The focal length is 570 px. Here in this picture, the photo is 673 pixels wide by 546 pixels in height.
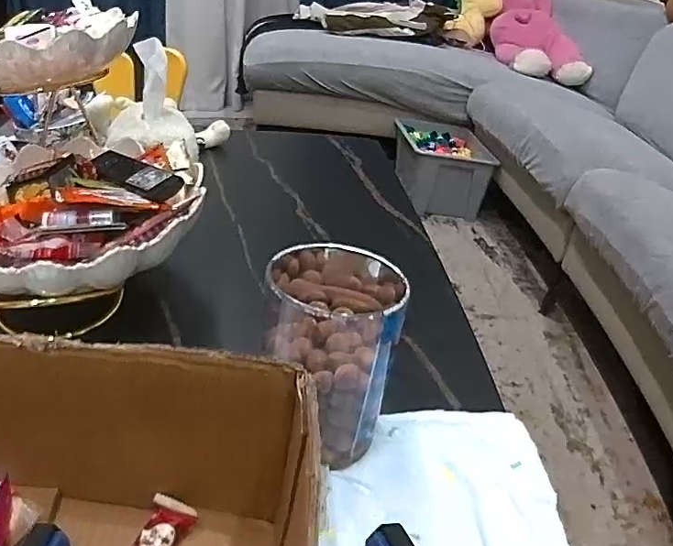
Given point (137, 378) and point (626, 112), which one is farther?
point (626, 112)

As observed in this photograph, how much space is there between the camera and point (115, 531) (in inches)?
12.72

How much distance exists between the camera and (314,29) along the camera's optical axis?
1.980m

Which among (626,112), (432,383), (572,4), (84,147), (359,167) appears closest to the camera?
(432,383)

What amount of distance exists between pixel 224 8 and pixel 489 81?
1.180 m

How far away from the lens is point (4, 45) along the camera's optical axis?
425 millimetres

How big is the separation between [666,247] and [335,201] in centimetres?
61.1

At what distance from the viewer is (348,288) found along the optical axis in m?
0.413

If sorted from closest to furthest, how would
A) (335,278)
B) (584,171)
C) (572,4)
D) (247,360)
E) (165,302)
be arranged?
(247,360) → (335,278) → (165,302) → (584,171) → (572,4)

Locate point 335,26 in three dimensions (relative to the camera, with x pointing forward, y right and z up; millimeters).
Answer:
(1920, 32, 897)

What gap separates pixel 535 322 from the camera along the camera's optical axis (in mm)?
1357

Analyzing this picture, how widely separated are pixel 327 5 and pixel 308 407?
248.9 cm

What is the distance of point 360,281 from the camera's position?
1.355ft

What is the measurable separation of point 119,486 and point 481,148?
162.9cm

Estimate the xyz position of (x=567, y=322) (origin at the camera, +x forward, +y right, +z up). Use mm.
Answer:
(1375, 599, -104)

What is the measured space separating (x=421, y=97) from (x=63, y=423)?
5.666 feet

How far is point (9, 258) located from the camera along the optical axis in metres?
0.425

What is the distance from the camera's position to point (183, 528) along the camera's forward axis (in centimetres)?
31.9

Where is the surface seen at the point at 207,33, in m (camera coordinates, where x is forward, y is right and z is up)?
(2.295, -0.508, 1.074)

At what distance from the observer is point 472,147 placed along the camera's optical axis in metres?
1.749

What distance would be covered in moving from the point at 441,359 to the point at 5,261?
0.414m

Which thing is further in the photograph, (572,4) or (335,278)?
(572,4)
